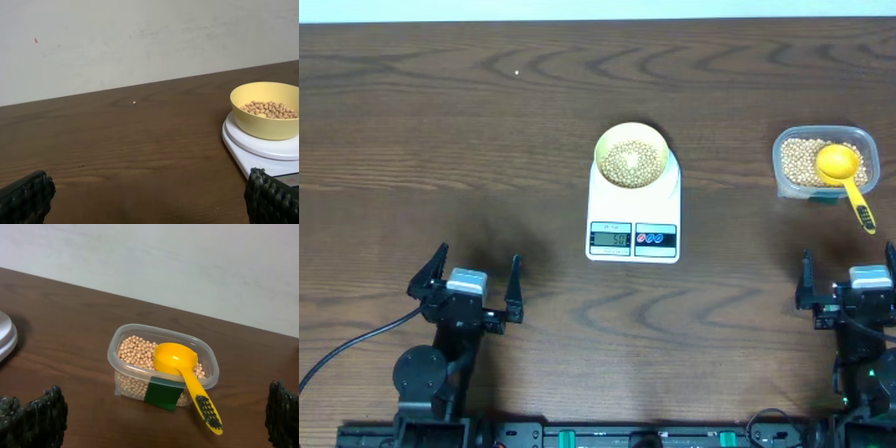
Now find how far the green label at column 164, row 394 is from point column 9, row 369. Give it in centimeters. Digits only. 22.7
What is the distance between point column 139, row 236 and point column 22, row 248, measured point to point? Give it in centimeters. Digits only. 31.1
whats closer to the camera the green label at column 164, row 394 or point column 139, row 236 green label at column 164, row 394
From this vantage point, how far off is point column 107, row 346? Give it in centimeters. Digits only. 39.4
